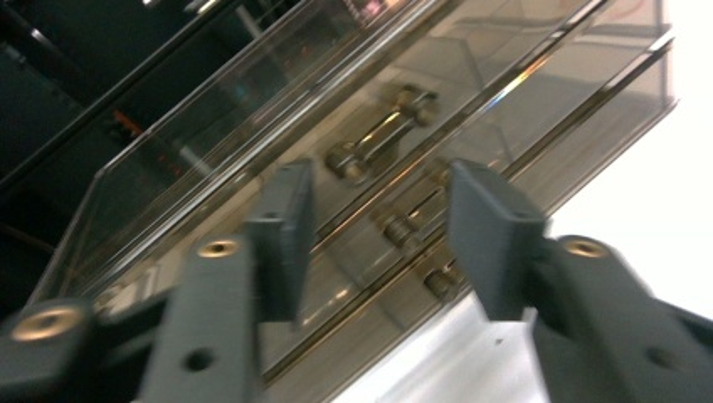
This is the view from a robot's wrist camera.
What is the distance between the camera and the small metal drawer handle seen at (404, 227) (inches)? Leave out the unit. 4.7
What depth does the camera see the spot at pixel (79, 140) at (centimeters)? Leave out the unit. 100.2
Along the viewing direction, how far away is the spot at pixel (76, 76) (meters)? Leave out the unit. 1.318
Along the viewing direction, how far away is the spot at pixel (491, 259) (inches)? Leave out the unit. 3.1
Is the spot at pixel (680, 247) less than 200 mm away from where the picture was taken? Yep
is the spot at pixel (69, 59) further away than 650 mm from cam Yep
